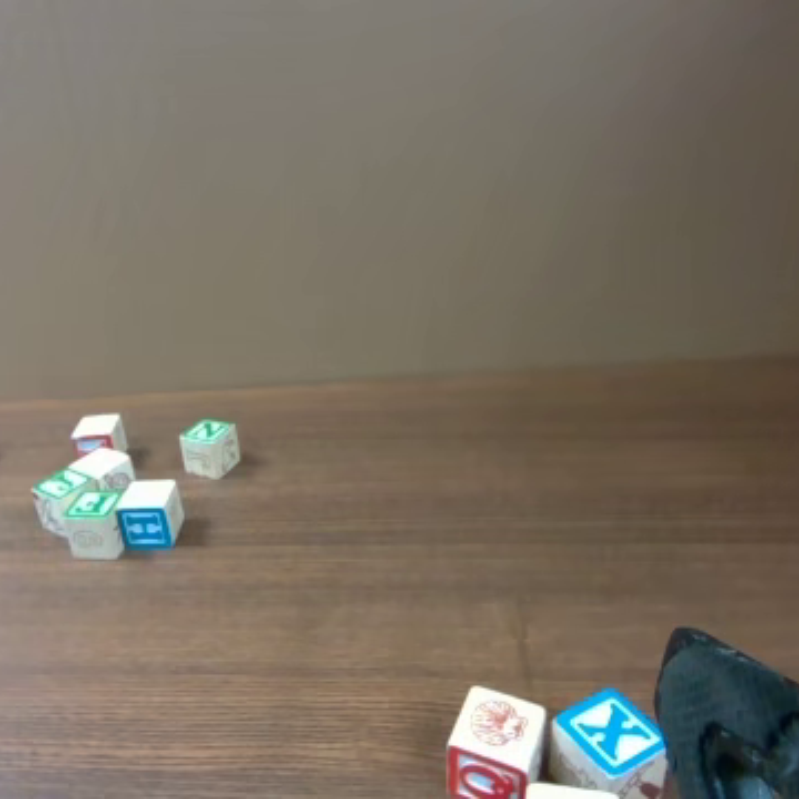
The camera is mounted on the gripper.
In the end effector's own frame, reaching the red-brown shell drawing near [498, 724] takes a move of 7 centimeters to the right, 15 centimeters down and 12 centimeters forward.
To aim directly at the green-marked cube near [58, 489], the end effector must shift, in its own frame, down.
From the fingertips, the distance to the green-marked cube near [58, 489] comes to 39 centimeters.
